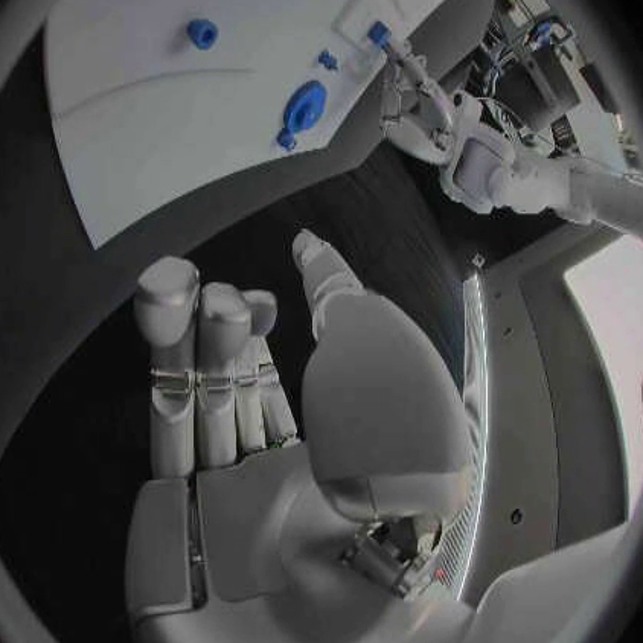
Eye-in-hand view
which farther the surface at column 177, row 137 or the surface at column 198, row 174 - the surface at column 198, row 174
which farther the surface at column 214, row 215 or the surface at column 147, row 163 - the surface at column 214, row 215
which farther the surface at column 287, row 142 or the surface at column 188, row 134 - the surface at column 287, row 142
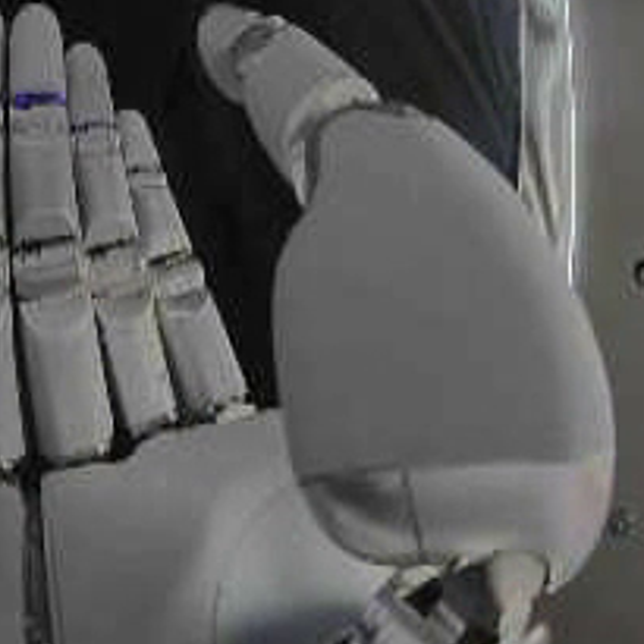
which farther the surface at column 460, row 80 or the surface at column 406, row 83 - the surface at column 460, row 80
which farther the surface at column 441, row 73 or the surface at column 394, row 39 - the surface at column 441, row 73
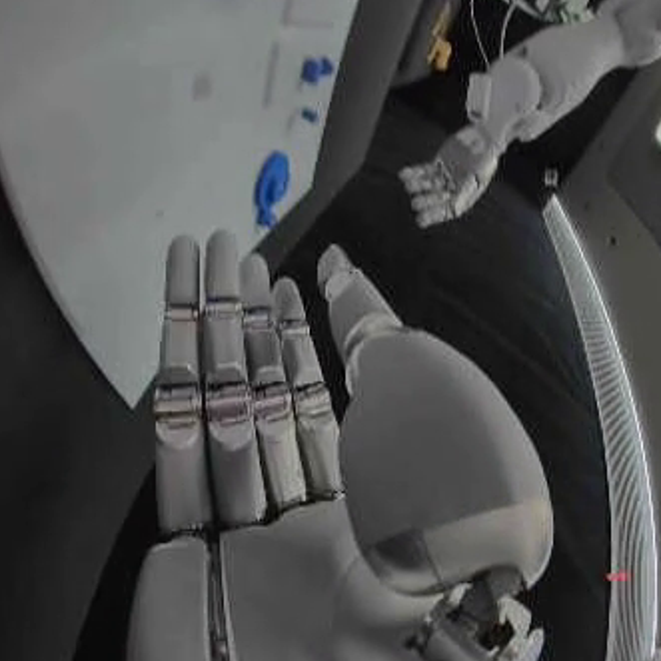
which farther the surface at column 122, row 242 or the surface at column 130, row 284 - the surface at column 130, row 284
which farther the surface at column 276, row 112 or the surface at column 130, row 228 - the surface at column 276, row 112
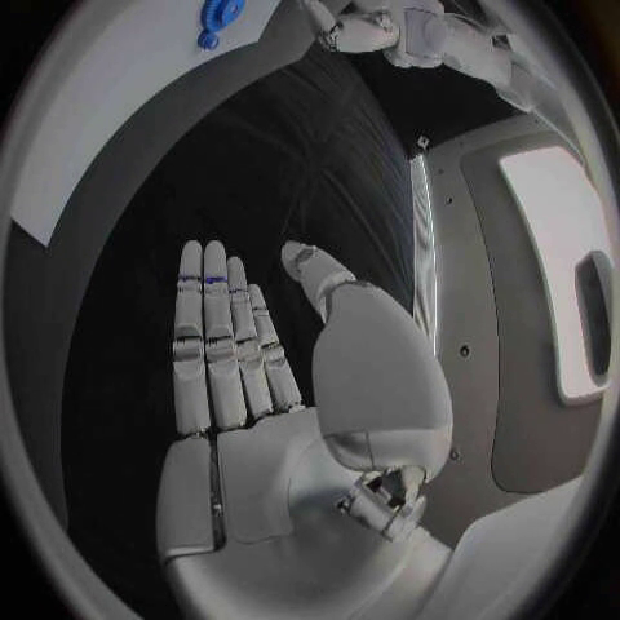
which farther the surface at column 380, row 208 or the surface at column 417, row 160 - the surface at column 417, row 160
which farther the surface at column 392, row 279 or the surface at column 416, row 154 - the surface at column 416, row 154
